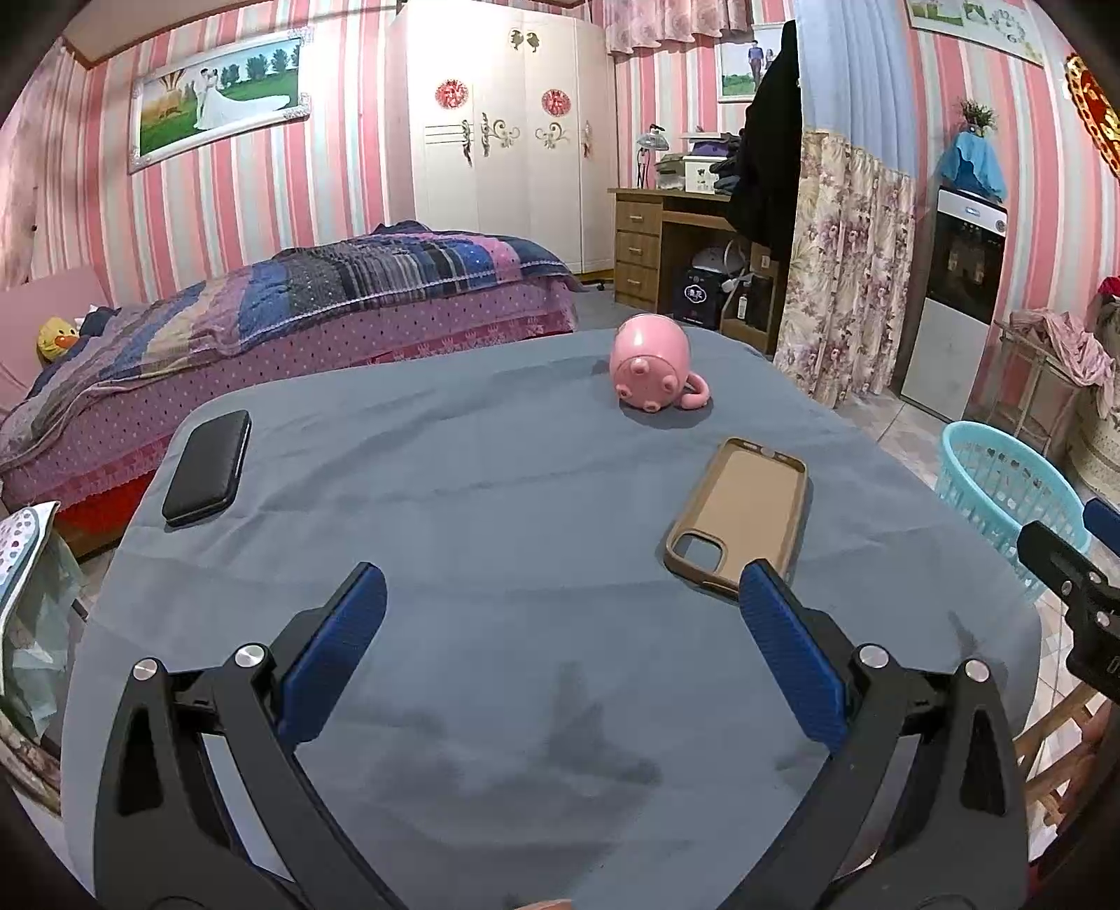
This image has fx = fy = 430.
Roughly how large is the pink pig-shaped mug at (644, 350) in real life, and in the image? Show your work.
True size ≈ 9.3 cm
Endpoints: (630, 317), (669, 407)
Size in the image = √((669 − 630)² + (407 − 317)²) = 98 px
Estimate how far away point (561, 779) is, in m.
0.14
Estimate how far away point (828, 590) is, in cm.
21.4
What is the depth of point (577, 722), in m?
0.17
